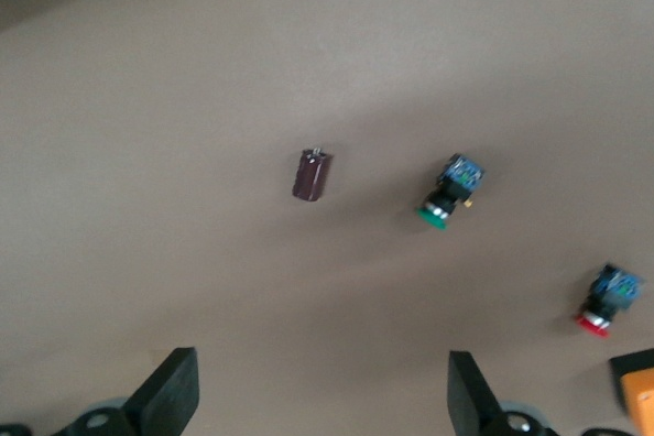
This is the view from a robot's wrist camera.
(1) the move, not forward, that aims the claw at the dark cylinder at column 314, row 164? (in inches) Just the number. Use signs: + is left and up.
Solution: [1.2, 2.7]
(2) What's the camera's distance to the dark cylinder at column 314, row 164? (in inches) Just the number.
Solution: 17.7
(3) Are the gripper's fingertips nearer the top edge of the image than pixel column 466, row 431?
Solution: yes
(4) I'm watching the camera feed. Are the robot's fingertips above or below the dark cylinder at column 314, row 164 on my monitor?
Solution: below
